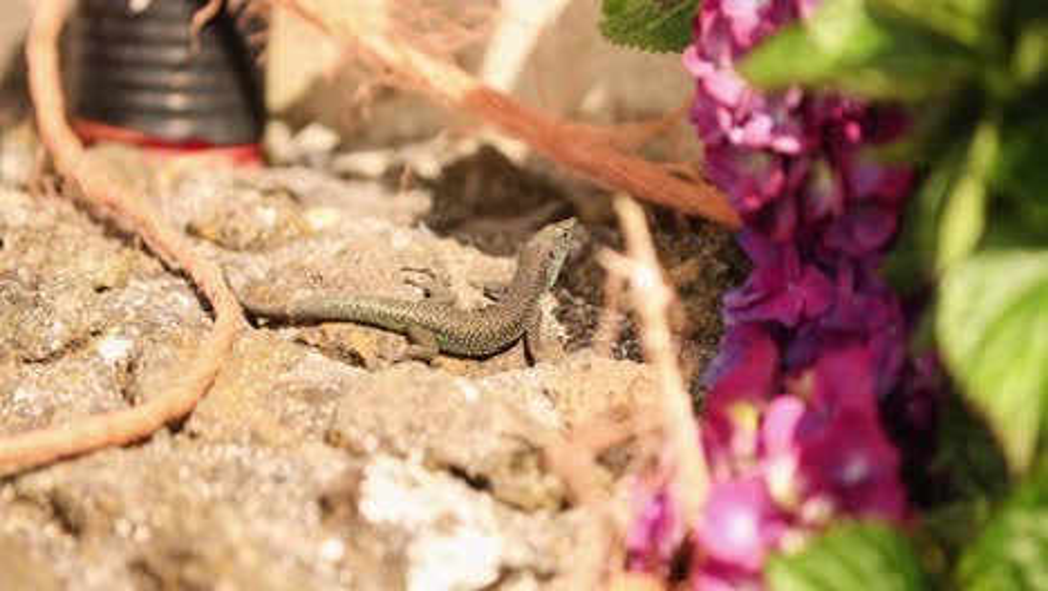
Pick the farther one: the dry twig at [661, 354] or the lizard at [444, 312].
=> the lizard
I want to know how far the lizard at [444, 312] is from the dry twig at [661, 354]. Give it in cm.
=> 24.1 centimeters
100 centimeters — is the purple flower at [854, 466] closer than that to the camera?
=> yes
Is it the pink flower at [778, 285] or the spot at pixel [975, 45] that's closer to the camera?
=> the spot at pixel [975, 45]
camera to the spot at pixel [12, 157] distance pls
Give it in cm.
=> 105.5 centimeters
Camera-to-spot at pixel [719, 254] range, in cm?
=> 82.1 centimeters
